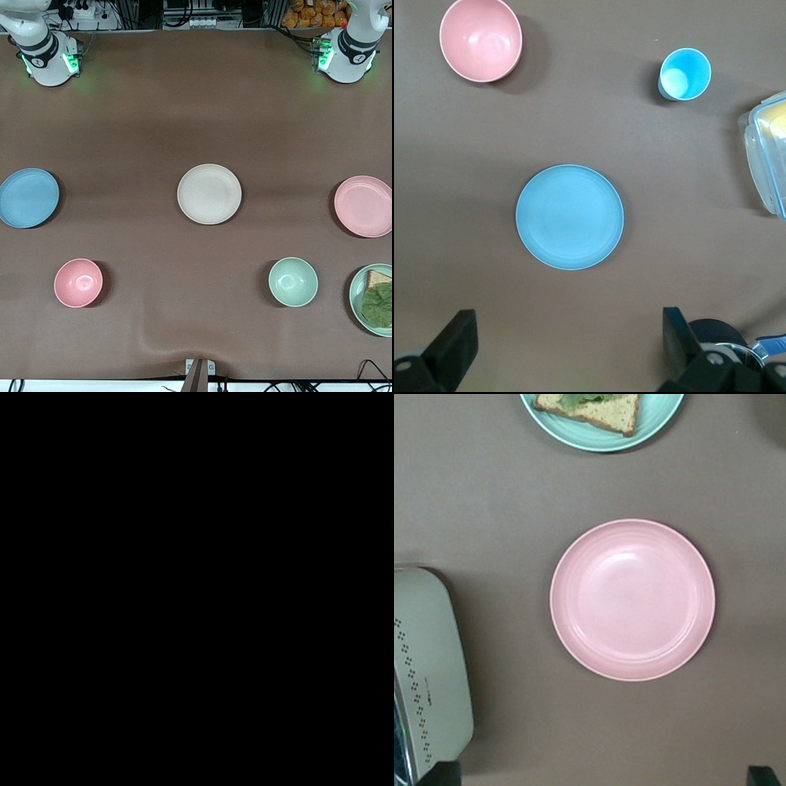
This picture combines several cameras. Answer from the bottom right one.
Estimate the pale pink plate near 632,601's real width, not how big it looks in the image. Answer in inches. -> 8.0 inches
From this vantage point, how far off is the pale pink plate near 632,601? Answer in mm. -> 602 millimeters
